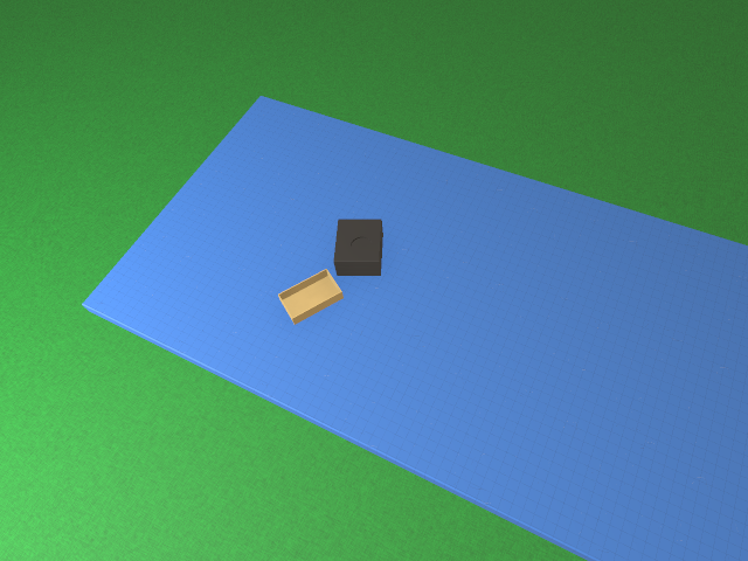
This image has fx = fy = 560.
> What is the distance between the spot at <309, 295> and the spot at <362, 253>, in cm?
12.2cm
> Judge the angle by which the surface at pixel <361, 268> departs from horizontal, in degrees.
90 degrees
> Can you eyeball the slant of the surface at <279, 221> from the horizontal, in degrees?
0 degrees
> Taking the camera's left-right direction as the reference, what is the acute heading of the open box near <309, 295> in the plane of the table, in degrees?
31 degrees
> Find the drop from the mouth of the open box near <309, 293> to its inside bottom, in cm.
2.1cm
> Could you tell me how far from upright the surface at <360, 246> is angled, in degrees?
89 degrees
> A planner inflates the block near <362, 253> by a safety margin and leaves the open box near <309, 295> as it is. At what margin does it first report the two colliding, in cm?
1.3cm
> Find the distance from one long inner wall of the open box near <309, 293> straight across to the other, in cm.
5.4cm
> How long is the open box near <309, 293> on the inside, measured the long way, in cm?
9.4cm
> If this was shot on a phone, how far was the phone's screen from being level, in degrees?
32 degrees
